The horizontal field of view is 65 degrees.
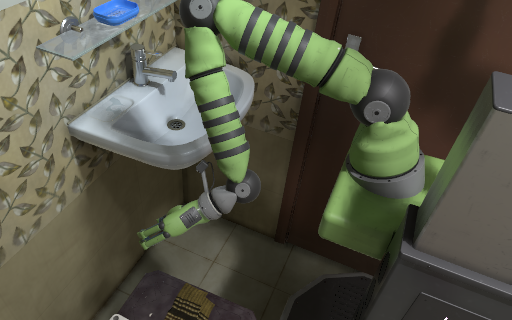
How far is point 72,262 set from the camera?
134.0 centimetres

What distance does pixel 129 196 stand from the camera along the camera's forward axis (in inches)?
60.84

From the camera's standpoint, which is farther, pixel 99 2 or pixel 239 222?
pixel 239 222

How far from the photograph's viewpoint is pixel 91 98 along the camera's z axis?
1160 mm

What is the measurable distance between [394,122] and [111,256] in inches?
48.19

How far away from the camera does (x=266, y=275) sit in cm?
180.5

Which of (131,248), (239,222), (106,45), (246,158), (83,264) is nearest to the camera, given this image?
(246,158)

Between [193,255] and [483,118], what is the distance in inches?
60.63

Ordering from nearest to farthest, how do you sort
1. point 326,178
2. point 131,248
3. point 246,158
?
point 246,158 < point 326,178 < point 131,248

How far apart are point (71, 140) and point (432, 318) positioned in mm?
999

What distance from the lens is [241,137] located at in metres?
0.84

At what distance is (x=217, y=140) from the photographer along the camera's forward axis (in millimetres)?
831

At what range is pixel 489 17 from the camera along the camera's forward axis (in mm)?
1043

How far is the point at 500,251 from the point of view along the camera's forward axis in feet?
1.97

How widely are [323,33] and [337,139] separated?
1.314 feet

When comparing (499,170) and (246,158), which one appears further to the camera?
(246,158)

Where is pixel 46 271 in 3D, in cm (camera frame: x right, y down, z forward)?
(-64.0, 34.1, 122.9)

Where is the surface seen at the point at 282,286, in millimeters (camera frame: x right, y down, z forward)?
(117, 557, 1771)

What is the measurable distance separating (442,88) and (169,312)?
1.05 m

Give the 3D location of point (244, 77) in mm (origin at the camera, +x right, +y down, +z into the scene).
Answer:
(-39, -280, 1364)

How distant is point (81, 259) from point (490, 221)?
126.2cm

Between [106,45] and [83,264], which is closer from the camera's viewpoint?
[106,45]

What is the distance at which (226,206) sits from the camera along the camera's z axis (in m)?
0.86
